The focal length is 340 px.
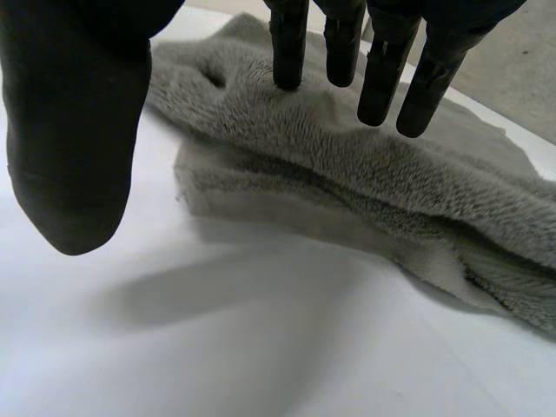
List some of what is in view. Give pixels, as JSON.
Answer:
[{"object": "bare desk", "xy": [174, 347]}, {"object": "towel", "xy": [365, 182]}]

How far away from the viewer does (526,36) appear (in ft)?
1.852

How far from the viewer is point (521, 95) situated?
1.904 ft

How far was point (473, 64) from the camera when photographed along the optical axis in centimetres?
63.8

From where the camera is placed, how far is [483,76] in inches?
24.71

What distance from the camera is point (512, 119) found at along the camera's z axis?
595mm

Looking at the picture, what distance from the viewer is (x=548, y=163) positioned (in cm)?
47.6

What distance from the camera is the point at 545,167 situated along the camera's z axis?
46.2cm
